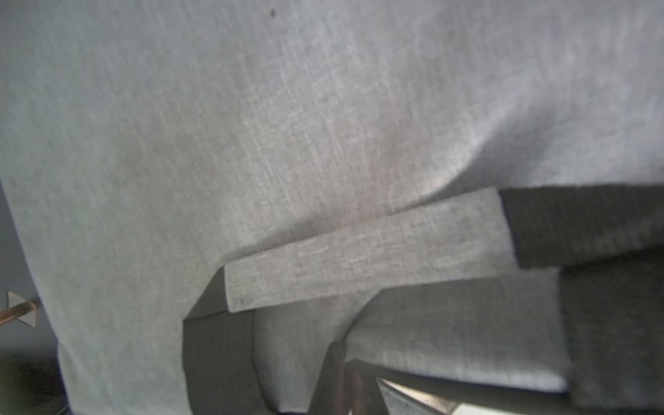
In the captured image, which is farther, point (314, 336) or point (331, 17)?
point (314, 336)

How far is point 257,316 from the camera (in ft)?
0.334

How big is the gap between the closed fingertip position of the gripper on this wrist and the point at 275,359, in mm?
30

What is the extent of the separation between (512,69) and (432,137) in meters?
0.027

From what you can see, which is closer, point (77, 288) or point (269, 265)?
point (269, 265)

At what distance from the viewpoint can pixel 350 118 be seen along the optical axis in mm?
77

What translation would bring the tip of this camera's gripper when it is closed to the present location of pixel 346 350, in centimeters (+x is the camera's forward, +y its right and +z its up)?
(0.1, 0.4, -0.2)

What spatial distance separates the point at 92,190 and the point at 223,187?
0.228 feet

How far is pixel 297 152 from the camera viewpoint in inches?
3.26

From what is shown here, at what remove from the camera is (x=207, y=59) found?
82 mm

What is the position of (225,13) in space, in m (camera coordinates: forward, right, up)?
(0.077, -0.037, 0.063)

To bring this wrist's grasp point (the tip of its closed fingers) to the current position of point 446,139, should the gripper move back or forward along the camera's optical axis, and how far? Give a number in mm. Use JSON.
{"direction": "back", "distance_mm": 23}

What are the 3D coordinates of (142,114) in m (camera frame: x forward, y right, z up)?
(0.093, -0.078, 0.038)

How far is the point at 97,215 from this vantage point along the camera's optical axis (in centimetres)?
10.8

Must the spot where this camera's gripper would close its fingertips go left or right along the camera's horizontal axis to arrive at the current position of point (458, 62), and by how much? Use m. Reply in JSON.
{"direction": "right", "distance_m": 0.035}

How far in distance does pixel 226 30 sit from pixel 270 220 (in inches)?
2.49

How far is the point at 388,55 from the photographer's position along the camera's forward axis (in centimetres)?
7.0

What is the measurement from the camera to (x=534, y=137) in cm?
7.0

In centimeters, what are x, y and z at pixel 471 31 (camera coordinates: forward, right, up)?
(6.5, 3.8, 4.8)

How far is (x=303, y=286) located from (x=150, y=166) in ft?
0.261

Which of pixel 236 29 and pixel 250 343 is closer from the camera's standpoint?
pixel 236 29

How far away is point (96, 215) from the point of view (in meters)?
0.108

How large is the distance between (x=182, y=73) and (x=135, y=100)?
0.083 feet

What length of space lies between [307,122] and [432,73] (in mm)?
41

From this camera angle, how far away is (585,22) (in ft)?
0.201
